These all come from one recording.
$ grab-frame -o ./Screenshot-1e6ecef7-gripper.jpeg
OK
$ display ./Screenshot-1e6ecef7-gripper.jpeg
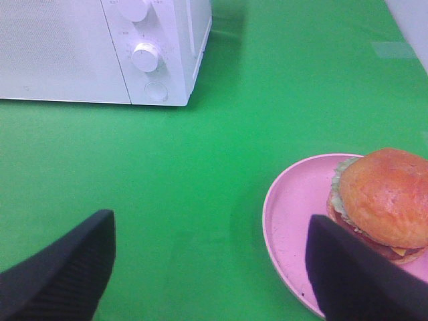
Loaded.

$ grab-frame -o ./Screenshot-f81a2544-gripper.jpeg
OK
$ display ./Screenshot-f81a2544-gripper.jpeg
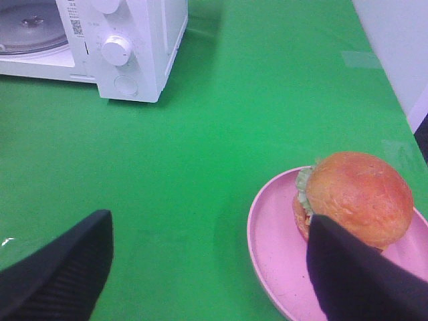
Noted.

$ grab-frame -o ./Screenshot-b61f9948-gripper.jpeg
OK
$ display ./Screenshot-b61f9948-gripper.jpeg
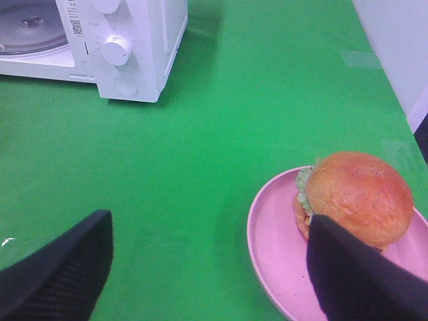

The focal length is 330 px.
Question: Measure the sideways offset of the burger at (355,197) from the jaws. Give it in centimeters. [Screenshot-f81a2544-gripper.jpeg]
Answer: 13.0 to the right

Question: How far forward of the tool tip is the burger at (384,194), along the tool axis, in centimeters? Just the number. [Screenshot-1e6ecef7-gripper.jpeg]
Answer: 14.5

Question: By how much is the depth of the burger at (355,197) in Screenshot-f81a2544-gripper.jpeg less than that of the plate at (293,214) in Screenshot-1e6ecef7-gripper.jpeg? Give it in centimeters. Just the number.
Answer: 8.5

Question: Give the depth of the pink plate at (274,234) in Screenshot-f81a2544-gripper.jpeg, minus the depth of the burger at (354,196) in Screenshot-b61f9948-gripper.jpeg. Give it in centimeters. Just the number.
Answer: 7.4

